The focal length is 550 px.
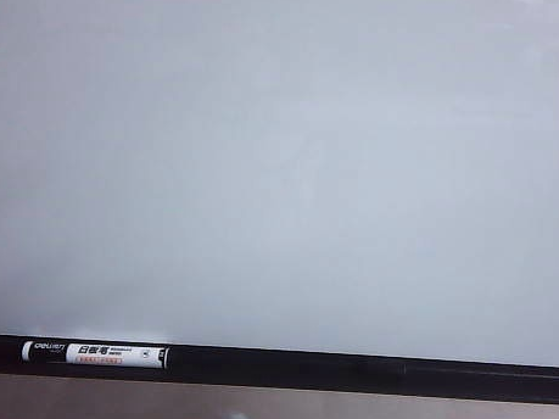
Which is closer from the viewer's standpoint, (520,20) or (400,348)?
(520,20)

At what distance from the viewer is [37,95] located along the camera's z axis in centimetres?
39.3

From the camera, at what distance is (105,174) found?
411 mm

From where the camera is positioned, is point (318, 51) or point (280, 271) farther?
point (280, 271)

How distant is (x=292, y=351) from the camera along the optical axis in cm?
45.8

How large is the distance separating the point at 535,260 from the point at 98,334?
35.7 cm

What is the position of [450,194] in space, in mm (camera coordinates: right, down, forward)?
(120, -11, 384)

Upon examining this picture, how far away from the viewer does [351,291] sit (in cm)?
42.7

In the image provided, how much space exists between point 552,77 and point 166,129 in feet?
0.844

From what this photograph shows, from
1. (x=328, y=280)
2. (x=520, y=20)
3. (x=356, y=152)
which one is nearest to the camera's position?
(x=520, y=20)

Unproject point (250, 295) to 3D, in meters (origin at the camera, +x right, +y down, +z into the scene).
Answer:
(-0.023, 0.069, 0.440)

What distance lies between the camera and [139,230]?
0.428m

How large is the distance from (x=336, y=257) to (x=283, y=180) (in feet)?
0.239

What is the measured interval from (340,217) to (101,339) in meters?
0.233

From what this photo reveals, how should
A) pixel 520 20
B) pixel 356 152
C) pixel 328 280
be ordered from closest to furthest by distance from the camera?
pixel 520 20
pixel 356 152
pixel 328 280

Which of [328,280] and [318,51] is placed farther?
[328,280]

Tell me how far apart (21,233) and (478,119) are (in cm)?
34.7

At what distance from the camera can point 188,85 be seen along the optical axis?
380 mm

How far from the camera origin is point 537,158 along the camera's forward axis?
36.6 centimetres

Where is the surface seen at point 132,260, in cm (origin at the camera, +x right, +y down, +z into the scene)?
(-11.5, 4.0, 43.9)

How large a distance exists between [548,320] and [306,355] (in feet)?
0.644

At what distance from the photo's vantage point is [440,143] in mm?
373

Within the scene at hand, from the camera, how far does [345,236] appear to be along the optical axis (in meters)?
0.409
